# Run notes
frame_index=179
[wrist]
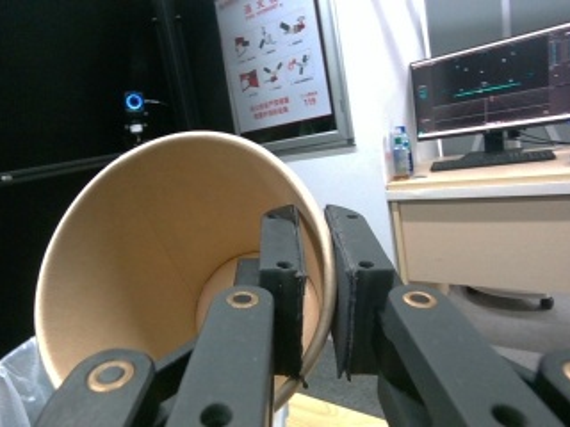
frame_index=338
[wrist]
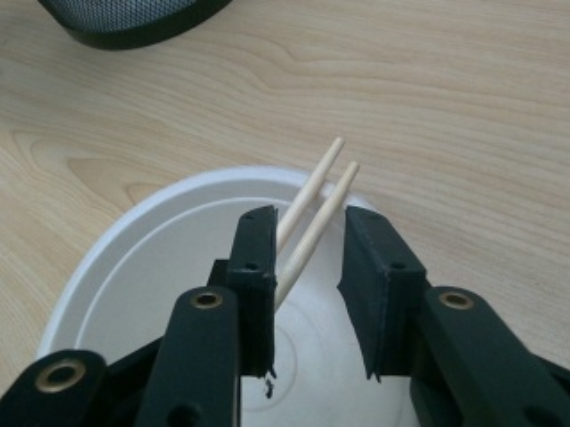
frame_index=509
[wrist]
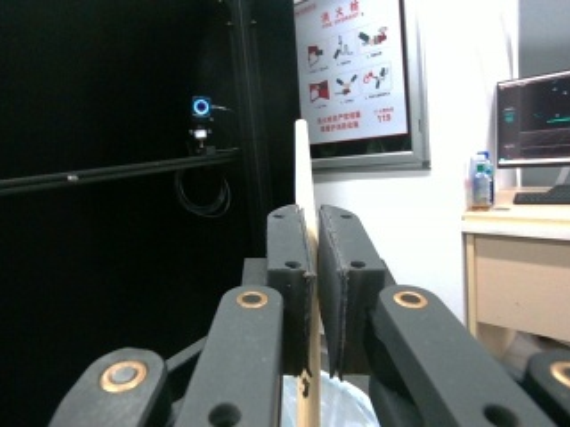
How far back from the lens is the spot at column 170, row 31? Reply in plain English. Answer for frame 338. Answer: I'd say 0.28 meters.
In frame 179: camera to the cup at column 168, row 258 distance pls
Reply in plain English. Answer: Around 0.17 meters.
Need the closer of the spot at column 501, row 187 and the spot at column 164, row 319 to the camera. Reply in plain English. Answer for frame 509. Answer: The spot at column 164, row 319.
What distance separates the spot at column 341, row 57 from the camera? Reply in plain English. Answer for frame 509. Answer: That's 1.53 meters.
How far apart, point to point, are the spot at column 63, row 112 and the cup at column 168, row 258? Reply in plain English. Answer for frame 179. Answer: They're about 1.39 meters apart.
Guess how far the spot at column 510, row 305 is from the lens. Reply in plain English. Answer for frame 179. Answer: Approximately 1.83 meters.
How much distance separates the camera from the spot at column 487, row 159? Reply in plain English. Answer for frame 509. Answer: Depth: 1.38 meters.
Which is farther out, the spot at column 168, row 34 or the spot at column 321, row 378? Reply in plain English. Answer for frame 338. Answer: The more distant is the spot at column 168, row 34.
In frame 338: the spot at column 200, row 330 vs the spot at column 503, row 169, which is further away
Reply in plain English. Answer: The spot at column 503, row 169 is further away.
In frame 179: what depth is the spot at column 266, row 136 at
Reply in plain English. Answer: 1.74 meters from the camera.
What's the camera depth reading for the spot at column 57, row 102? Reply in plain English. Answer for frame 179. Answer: 1.29 meters from the camera.
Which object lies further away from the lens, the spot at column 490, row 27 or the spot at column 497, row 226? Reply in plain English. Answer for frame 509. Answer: That's the spot at column 490, row 27.
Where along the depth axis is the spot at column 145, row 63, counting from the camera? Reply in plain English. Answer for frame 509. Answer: Roughly 1.32 meters from the viewpoint.
